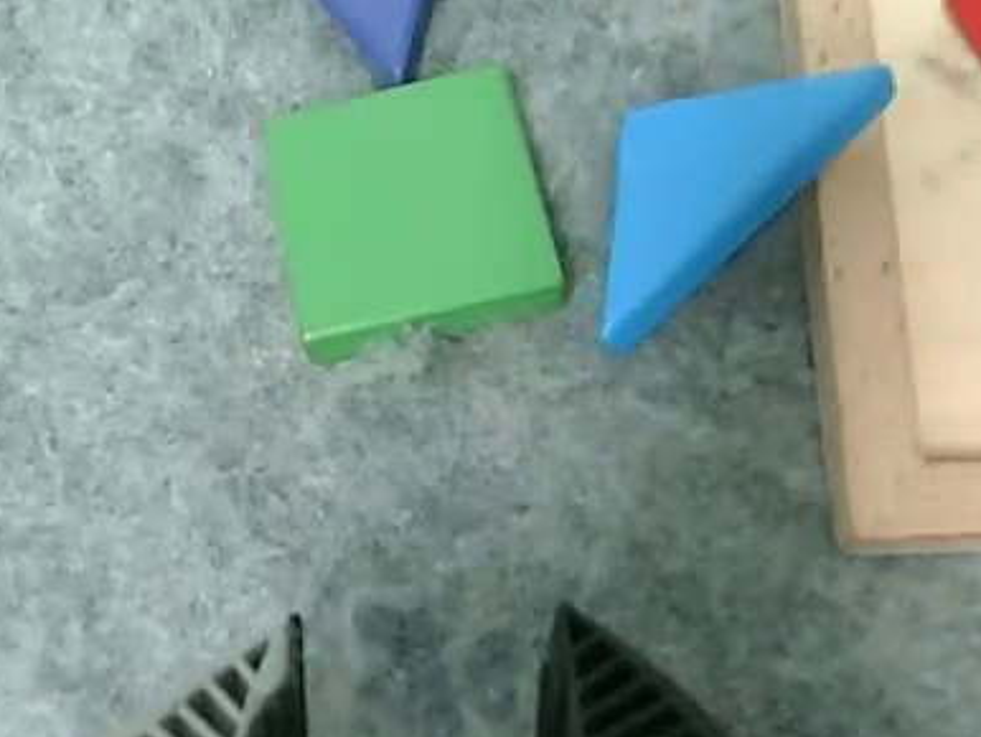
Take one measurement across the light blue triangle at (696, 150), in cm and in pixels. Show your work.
True span ≈ 2.2 cm
Endpoints: (654, 104), (764, 224)
Span in pixels = √((764 − 654)² + (224 − 104)²) = 163 px
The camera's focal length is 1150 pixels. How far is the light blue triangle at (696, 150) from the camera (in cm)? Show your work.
Distance = focal length × true span ÷ span in pixels = 1150 × 2.2 ÷ 163 = 15.5 cm
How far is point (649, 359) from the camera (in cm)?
15.7
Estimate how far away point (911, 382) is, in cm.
14.5
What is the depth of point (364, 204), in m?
0.15
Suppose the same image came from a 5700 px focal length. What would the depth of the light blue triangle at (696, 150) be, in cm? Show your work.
Distance = focal length × true span ÷ span in pixels = 5700 × 2.2 ÷ 163 = 76.9 cm
